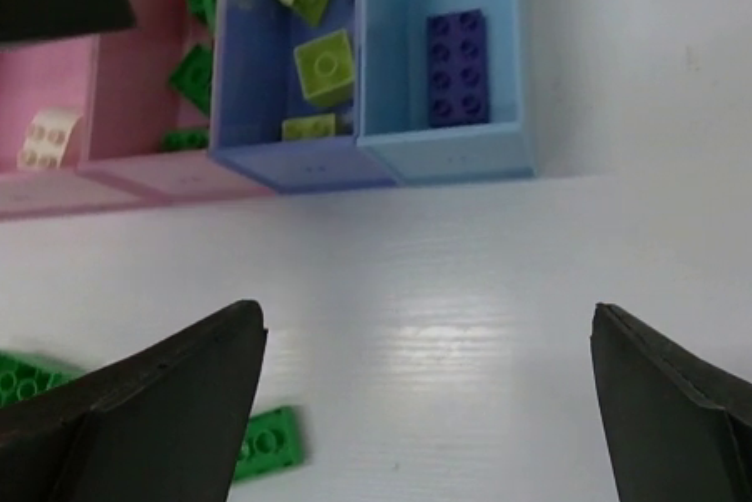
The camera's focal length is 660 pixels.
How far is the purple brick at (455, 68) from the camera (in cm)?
35.8
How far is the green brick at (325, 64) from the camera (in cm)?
35.4
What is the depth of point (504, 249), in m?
0.342
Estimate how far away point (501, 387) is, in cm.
32.9
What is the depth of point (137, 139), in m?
0.364
